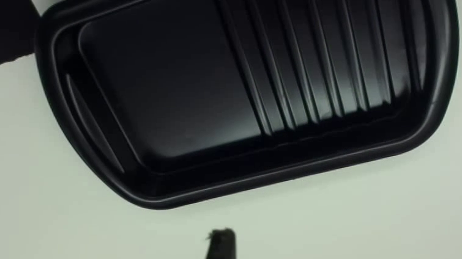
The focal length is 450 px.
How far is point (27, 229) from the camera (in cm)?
39.6
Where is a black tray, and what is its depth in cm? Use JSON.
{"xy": [240, 79], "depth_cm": 30.9}
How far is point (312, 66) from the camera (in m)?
0.30
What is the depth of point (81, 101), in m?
0.30
